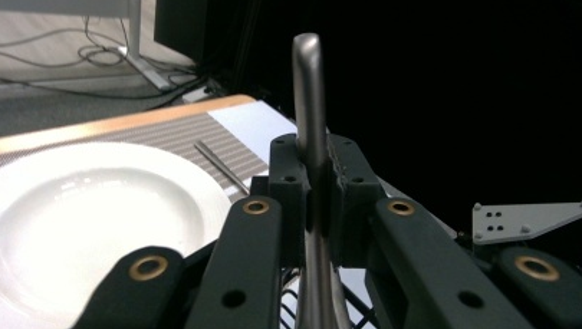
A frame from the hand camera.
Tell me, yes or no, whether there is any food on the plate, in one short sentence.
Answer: No, the plate is empty.
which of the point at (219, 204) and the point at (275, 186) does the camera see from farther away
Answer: The point at (219, 204) is further away.
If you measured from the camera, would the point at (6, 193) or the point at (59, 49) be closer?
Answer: Going with the point at (6, 193).
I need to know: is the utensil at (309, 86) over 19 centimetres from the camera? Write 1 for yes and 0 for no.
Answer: 0
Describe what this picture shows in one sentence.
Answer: A black robotic gripper holds a metal utensil upright beside a table set with a white plate on a striped placemat, with another metal utensil lying nearby and cables on the floor behind.
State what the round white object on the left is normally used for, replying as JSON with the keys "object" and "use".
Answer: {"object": "plate", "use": "serving and eating food"}
